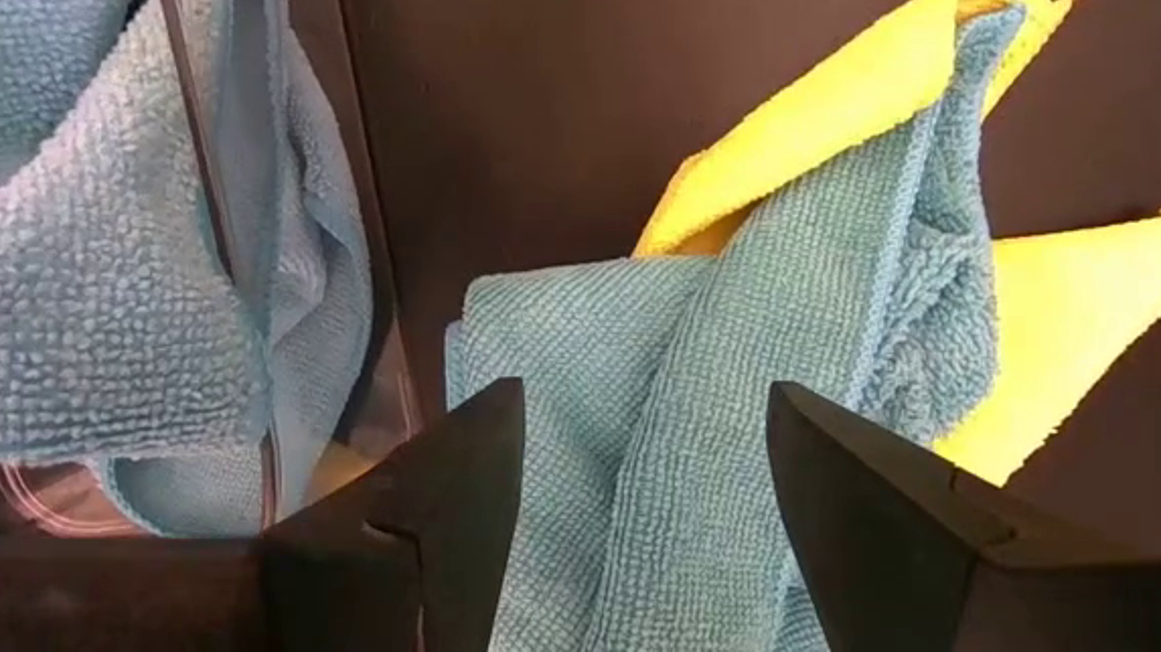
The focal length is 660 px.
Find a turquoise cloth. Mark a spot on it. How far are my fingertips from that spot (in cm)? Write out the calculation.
Where the fingertips would meet: pixel (654, 405), depth ≈ 10.9 cm
Turquoise cloth: pixel (837, 304), depth ≈ 13.4 cm
Forward = object depth - fingertip depth = 13.4 - 10.9 = 2.5 cm
Right of the fingertips ≈ 4.0 cm
Down from the fingertips ≈ -1.6 cm
Distance = √(forward² + right² + down²) = √(2.5² + 4.0² + (-1.6)²) = 5.0 cm
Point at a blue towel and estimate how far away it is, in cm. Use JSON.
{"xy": [126, 365], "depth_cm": 8.0}
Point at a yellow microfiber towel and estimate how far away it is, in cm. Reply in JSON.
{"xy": [1089, 280], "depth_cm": 15.7}
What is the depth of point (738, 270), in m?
0.138
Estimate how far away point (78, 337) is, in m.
0.077
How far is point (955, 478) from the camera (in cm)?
7.0
